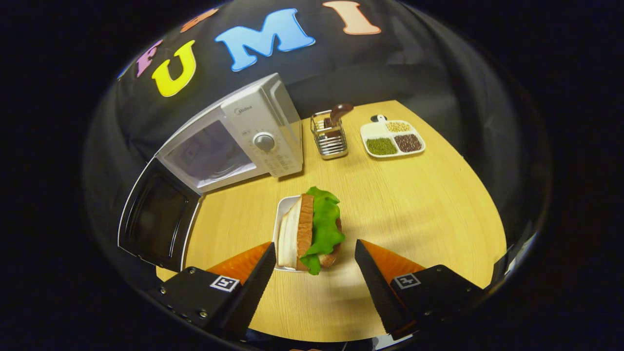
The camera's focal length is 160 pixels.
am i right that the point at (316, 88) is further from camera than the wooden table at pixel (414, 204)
Yes.
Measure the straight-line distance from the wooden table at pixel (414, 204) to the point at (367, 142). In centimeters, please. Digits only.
21.5
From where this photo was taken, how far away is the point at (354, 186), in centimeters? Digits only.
32.0
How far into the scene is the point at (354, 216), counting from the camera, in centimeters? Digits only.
27.7
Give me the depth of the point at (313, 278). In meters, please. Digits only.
0.220
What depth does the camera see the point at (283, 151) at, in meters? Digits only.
0.320
